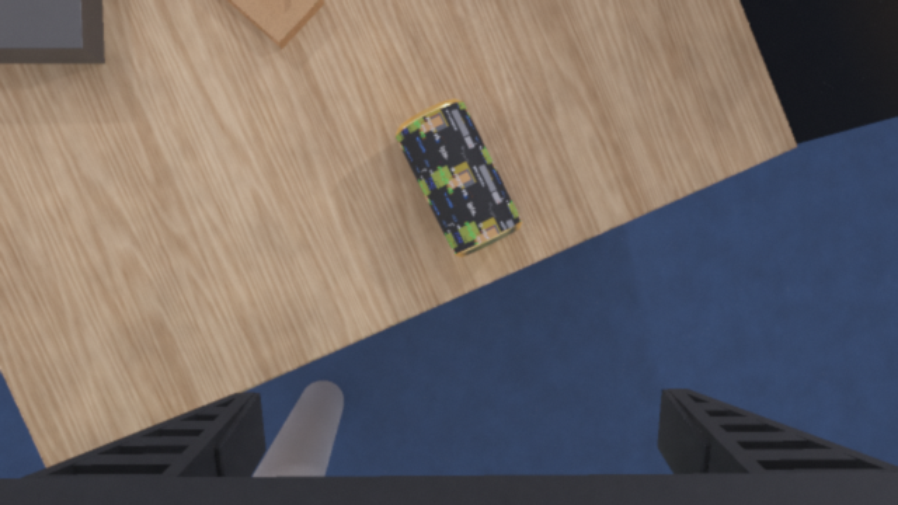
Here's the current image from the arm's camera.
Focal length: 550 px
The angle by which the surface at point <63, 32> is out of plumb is 90 degrees.
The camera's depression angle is 83 degrees.
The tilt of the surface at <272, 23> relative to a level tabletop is 1 degree.
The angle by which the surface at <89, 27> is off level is 89 degrees.
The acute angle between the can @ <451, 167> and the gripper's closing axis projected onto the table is 64 degrees.
